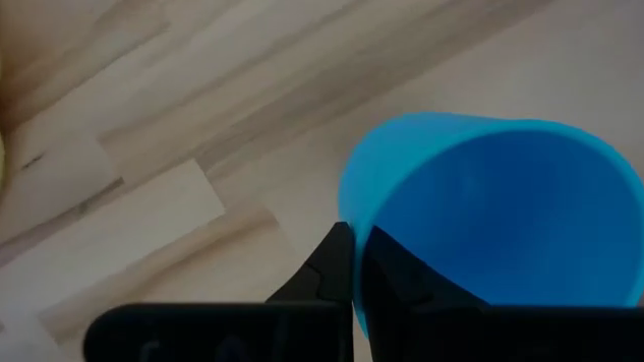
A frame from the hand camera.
The image puts point (361, 236) at a depth of 8.9 centimetres.
In the real scene, point (528, 272) and point (361, 236) are separated by 8.2 centimetres, point to point.
Measured in 3D, the distance from point (460, 49) to point (360, 308) is 15.6 centimetres.
Of point (460, 49) and point (360, 308), the one in front from the camera's view is point (360, 308).
When point (68, 45) and point (562, 236) are compared by camera distance, the farther is point (68, 45).
In the real scene, point (68, 45) and point (240, 208) are separated by 14.3 centimetres, point to point.
Of point (528, 272) and point (240, 208), the one nearer the lens is point (528, 272).
